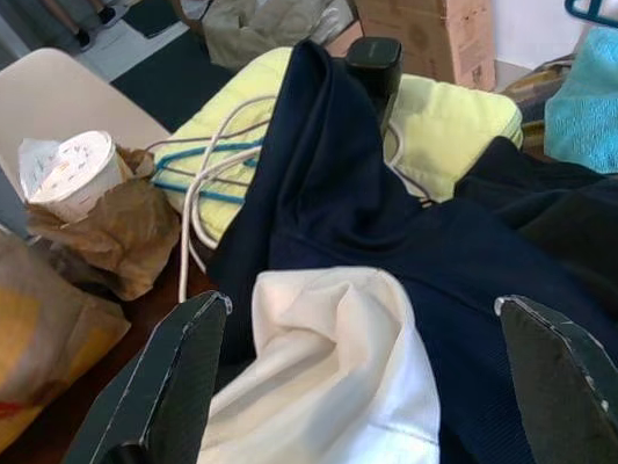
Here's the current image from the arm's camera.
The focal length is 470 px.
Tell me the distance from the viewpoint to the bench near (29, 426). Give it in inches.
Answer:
Somewhere near 17.1 inches.
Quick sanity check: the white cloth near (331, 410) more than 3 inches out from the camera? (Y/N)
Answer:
Y
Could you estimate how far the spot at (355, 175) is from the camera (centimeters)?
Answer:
Roughly 33.4 centimeters.
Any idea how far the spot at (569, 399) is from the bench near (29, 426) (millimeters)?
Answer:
Roughly 484 millimeters.
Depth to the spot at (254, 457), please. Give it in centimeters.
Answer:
Its depth is about 15.1 centimeters.
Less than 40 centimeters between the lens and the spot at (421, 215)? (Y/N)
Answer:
Y
